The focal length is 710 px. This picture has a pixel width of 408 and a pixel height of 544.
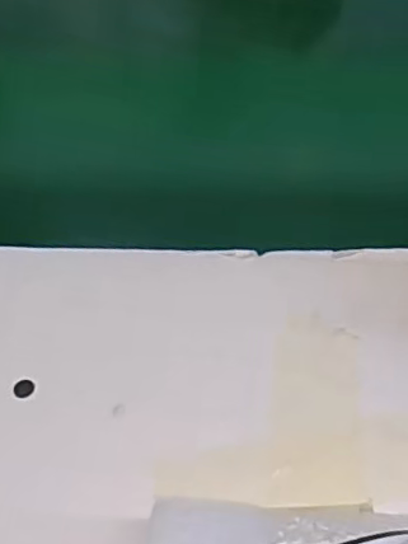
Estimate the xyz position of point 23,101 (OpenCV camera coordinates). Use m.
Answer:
(-0.290, -0.277, 1.165)

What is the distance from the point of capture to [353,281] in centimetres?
40.8

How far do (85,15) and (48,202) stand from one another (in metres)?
0.311

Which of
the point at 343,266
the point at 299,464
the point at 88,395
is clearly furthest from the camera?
the point at 343,266

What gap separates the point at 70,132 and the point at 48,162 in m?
0.061

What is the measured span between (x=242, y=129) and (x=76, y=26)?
1.047 ft

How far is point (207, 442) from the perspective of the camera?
34.6 cm

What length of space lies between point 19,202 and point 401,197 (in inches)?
25.25

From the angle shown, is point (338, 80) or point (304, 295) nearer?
point (304, 295)

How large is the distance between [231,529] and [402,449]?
101 mm

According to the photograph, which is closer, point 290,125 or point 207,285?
point 207,285

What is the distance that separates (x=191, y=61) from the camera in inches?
47.40

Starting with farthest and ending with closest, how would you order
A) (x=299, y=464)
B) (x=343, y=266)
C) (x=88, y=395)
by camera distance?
(x=343, y=266), (x=88, y=395), (x=299, y=464)

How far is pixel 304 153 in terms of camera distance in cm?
122.2

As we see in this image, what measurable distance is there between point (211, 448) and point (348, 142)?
3.094 ft

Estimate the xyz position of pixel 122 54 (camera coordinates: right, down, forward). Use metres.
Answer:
(-0.135, -0.365, 1.189)

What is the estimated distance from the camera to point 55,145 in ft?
3.934

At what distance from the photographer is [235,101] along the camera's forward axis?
1225 mm

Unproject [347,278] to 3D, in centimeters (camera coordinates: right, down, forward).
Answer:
(8.4, 0.4, 40.9)

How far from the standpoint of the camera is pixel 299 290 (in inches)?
16.04

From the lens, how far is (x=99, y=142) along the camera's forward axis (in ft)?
4.006

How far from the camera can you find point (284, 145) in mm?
1228

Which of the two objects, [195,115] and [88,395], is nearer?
[88,395]
